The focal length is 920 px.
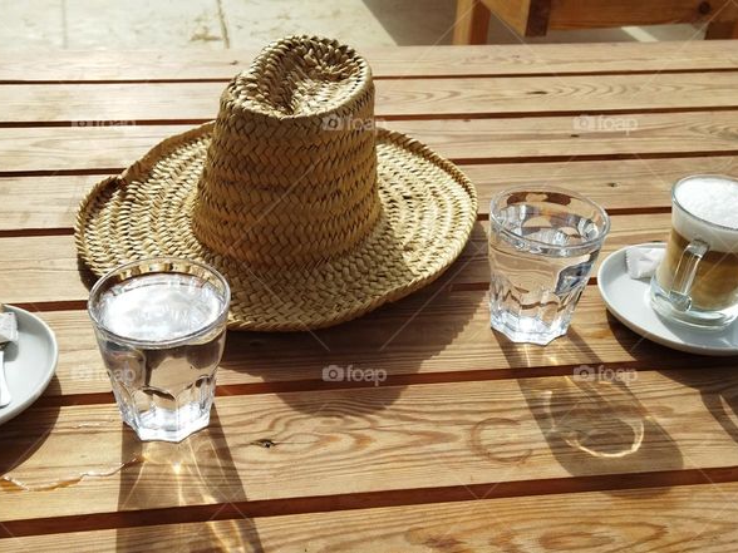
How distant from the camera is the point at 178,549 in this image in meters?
0.75

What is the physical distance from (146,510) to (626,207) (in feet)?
2.60

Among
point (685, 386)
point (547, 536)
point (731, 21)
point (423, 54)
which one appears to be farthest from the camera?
point (731, 21)

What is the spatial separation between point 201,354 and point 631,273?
1.75 ft

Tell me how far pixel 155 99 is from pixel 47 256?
0.51m

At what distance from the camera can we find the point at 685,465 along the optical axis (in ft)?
2.84

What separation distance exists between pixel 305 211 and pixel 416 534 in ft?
1.29

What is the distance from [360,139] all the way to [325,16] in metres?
2.88

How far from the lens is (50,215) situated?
119 cm

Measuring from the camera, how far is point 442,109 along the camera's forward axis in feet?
5.09

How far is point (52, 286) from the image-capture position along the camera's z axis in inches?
41.3

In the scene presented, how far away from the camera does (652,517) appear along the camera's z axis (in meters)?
0.81

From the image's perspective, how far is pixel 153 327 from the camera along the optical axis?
831 millimetres

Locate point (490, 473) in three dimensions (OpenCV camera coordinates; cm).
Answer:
(11, 18, 84)

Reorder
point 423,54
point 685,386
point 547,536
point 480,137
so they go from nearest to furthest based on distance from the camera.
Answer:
point 547,536 < point 685,386 < point 480,137 < point 423,54

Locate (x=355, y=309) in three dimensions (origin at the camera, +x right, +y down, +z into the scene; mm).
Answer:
(-15, 35, 1001)

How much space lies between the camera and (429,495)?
817mm

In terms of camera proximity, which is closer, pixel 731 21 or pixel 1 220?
pixel 1 220

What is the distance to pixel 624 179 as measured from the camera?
135cm

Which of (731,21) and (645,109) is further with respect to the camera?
(731,21)

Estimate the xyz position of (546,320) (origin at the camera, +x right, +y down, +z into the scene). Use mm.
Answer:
(193, 48, 1015)

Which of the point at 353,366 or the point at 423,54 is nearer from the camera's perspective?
the point at 353,366

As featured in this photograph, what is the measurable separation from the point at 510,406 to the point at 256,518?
0.28 meters
